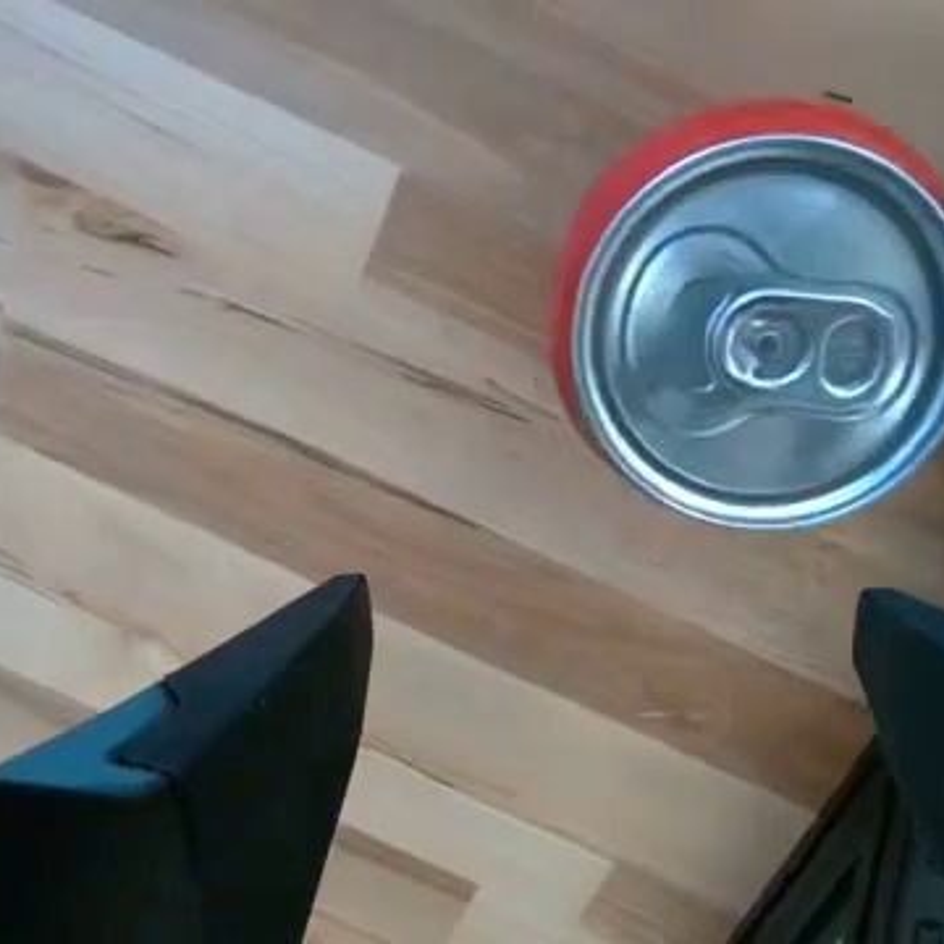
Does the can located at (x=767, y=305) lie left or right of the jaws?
Right
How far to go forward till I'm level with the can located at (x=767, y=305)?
About 2.2 cm
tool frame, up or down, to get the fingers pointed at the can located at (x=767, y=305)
Up
